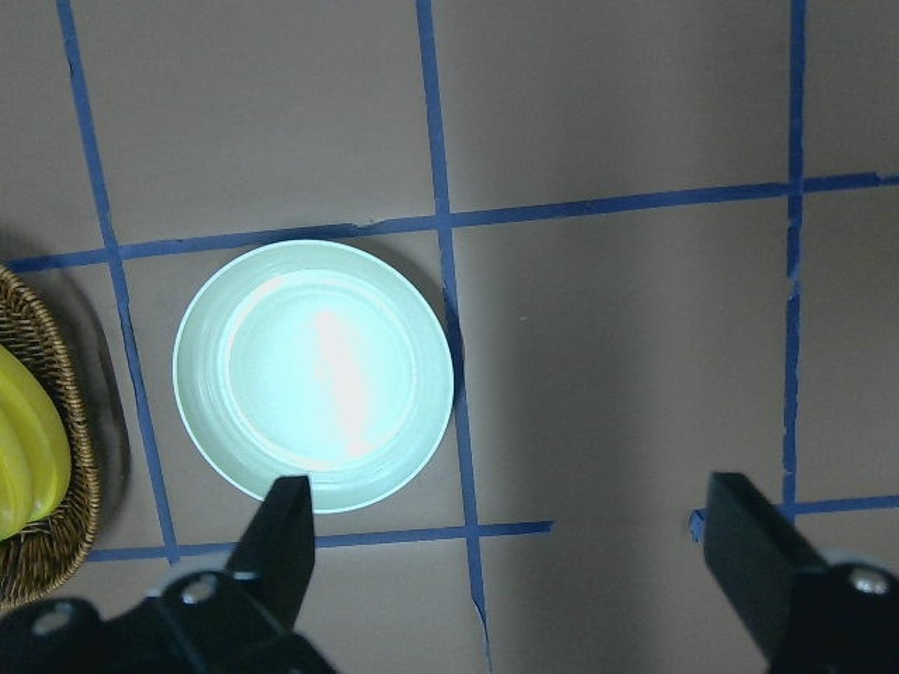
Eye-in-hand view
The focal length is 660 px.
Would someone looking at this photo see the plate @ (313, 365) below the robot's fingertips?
No.
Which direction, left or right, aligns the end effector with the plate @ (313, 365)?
Left, I think.
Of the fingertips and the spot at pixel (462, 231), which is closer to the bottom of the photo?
The fingertips are nearer the bottom of the photo than the spot at pixel (462, 231).
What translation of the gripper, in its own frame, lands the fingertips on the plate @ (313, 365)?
Shift 12.3 cm left, 4.8 cm down and 30.6 cm forward.
